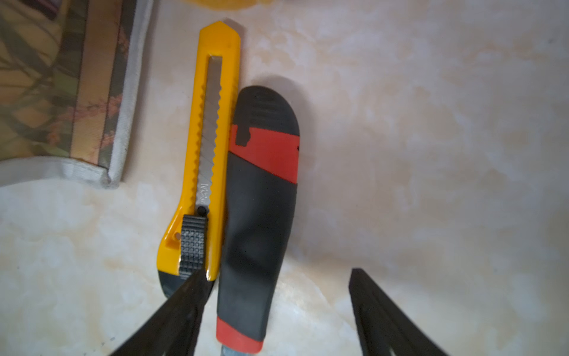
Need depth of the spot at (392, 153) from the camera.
about 11.3 cm
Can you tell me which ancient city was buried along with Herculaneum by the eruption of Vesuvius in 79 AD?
Pompeii was buried along with Herculaneum in that eruption.
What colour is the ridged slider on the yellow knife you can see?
The ridged slider is black.
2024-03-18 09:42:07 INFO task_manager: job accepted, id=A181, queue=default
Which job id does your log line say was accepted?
Job id A181
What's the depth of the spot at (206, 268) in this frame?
about 11.4 cm
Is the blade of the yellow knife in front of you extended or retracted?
Retracted
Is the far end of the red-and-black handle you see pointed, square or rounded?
Rounded
